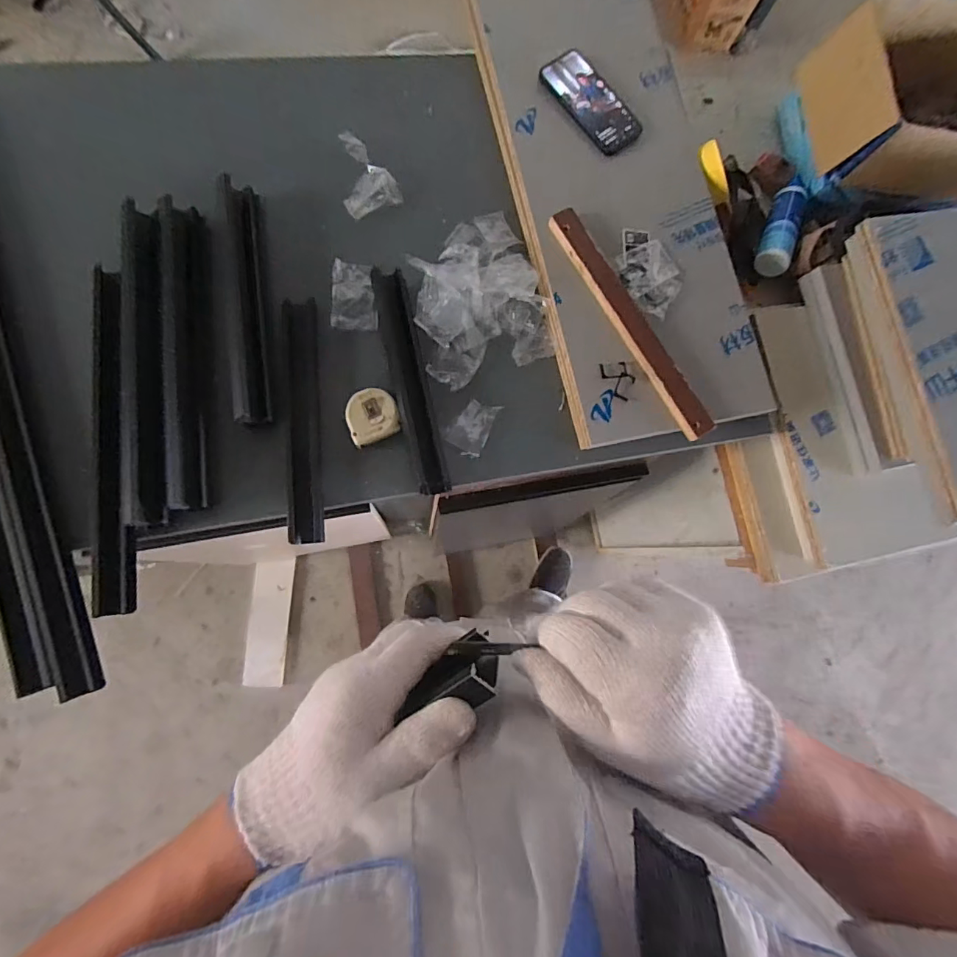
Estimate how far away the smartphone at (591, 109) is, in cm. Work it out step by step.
Edges: (554, 58), (628, 148)
Actual size parallel to the image plane ≈ 17.2 cm
Size in pixels = sqrt((628 - 554)^2 + (148 - 58)^2) = 117 px
Focal length ≈ 480 px
Depth = focal length * actual size / size in pixels = 480 * 17.2 / 117 = 70.6 cm
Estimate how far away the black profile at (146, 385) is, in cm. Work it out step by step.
Edges: (131, 199), (140, 530)
Actual size parallel to the image plane ≈ 40.9 cm
Size in pixels = sqrt((140 - 131)^2 + (530 - 199)^2) = 331 px
Depth = focal length * actual size / size in pixels = 480 * 40.9 / 331 = 59.3 cm
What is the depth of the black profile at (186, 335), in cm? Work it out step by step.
Edges: (182, 210), (188, 511)
Actual size parallel to the image plane ≈ 37.7 cm
Size in pixels = sqrt((188 - 182)^2 + (511 - 210)^2) = 301 px
Depth = focal length * actual size / size in pixels = 480 * 37.7 / 301 = 60.1 cm
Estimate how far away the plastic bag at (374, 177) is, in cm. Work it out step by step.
Edges: (346, 131), (376, 212)
Actual size parallel to the image plane ≈ 12.3 cm
Size in pixels = sqrt((376 - 346)^2 + (212 - 131)^2) = 86 px
Depth = focal length * actual size / size in pixels = 480 * 12.3 / 86 = 68.7 cm
